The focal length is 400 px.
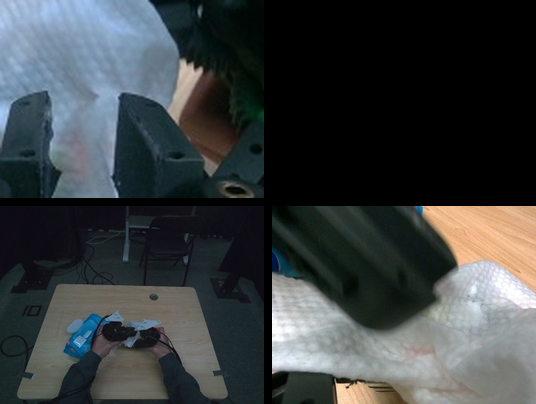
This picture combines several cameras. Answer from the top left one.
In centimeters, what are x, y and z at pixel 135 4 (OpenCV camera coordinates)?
(0.0, -2.7, 12.0)

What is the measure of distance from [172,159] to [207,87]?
93 millimetres

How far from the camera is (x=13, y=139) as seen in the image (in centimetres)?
7.7

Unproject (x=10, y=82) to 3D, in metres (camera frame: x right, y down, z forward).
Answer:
(-0.040, -0.006, 0.126)

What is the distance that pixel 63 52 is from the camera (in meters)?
0.116

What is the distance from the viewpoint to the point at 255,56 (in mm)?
135

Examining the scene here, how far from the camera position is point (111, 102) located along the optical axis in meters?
0.112

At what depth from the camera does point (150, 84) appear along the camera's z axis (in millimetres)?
120

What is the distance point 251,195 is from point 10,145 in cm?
4.4

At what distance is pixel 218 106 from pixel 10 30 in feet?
0.274

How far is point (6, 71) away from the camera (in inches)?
5.04

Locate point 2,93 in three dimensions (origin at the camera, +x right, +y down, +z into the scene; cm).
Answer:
(-4.2, -0.2, 12.7)

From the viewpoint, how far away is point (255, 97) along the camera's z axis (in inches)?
5.46

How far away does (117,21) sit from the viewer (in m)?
0.120

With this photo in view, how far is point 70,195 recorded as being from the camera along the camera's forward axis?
0.322 feet
